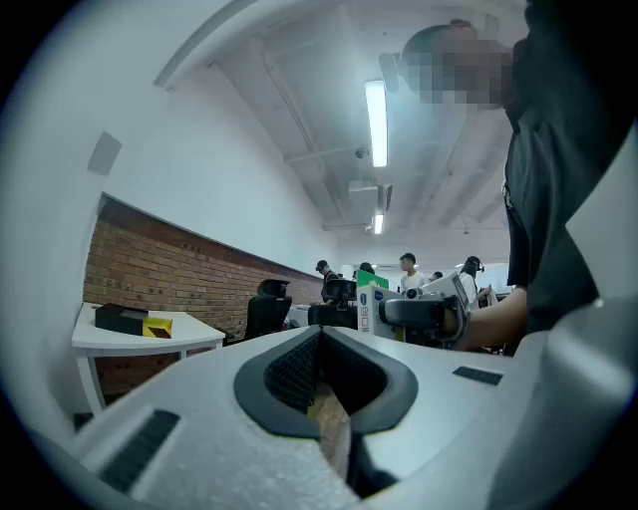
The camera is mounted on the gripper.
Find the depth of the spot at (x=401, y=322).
Approximately 14.5 cm.
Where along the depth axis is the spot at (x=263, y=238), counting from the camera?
Approximately 188.2 cm.
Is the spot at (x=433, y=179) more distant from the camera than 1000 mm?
Yes.
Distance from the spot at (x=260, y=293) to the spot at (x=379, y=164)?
Approximately 233.9 cm.
